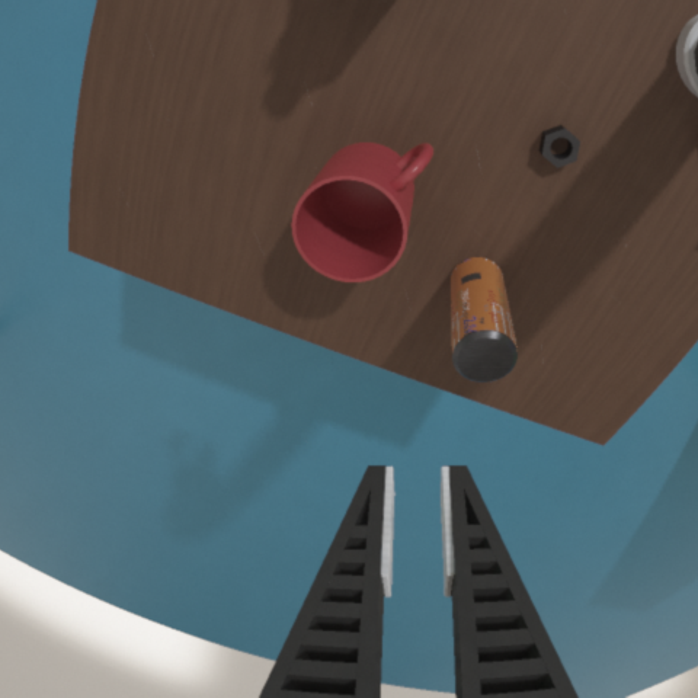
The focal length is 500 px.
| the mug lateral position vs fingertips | Left by 5 cm |
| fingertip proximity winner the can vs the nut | The can |
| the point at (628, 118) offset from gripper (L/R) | Right by 19 cm |
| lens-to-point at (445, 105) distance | 40 cm |
